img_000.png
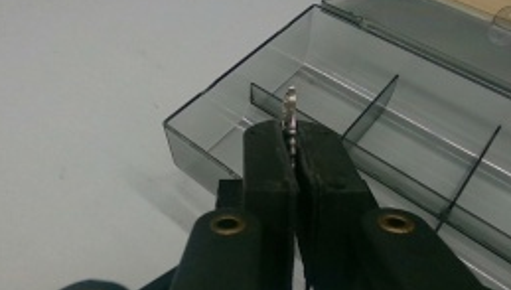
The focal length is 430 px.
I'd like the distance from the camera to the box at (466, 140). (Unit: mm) Roughly 242 mm from the viewpoint.
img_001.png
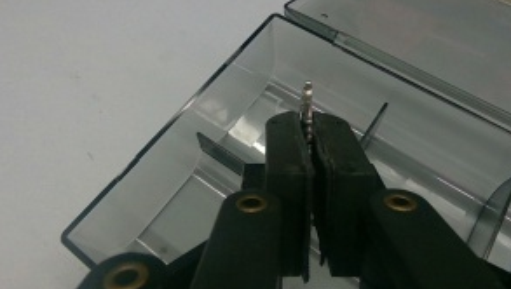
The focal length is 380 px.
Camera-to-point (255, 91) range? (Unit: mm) 189 mm from the camera.
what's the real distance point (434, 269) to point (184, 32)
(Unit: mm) 203 mm
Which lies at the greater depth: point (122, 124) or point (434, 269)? Point (122, 124) lies farther out.
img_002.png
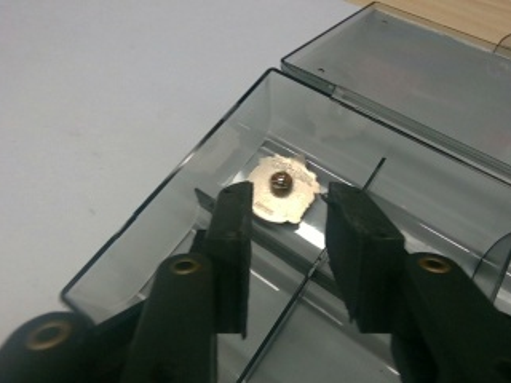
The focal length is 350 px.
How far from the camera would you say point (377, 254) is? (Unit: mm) That's 71 mm.
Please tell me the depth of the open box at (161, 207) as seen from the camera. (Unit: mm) 134 mm or so.
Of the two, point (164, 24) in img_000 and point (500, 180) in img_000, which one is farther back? Point (164, 24) in img_000 is more distant.
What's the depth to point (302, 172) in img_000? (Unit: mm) About 88 mm.
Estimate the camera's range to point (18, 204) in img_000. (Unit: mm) The camera is 219 mm from point (18, 204) in img_000.
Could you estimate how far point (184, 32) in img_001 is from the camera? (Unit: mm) Somewhere near 225 mm.
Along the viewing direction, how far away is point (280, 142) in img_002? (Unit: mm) About 183 mm.
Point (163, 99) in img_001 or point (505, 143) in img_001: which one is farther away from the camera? Looks like point (163, 99) in img_001.
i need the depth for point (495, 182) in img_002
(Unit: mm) Around 127 mm.
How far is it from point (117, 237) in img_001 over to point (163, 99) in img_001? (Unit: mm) 79 mm
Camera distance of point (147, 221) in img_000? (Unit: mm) The camera is 214 mm from point (147, 221) in img_000.
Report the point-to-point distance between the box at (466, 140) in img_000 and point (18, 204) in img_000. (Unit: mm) It's about 244 mm.
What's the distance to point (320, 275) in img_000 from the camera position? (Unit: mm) 80 mm, roughly.
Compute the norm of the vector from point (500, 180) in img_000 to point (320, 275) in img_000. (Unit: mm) Around 188 mm.
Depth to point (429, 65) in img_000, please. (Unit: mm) Approximately 229 mm.
